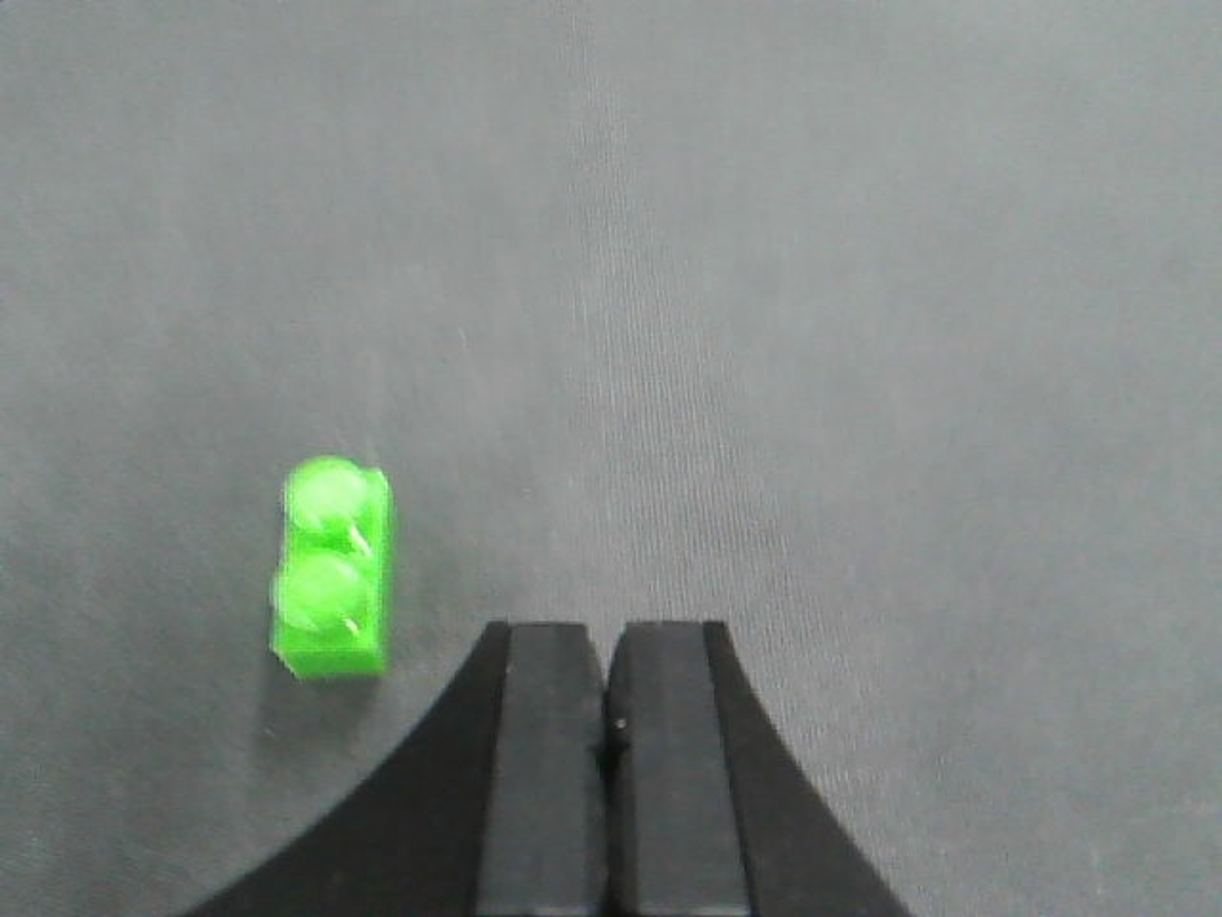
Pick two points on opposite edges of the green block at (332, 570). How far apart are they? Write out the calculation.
True size ≈ 7.4 cm
Endpoints: (328, 674), (337, 457)
Apparent size = √((337 - 328)² + (674 - 457)²) = 217 px
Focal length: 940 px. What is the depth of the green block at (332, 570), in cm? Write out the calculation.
Distance = focal length × true size / apparent size = 940 × 7.4 / 217 = 32.1 cm
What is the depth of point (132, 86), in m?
0.445
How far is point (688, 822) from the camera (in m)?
0.082
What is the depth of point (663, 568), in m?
0.357
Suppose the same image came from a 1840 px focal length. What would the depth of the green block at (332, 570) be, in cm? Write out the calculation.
Distance = focal length × true size / apparent size = 1840 × 7.4 / 217 = 62.7 cm
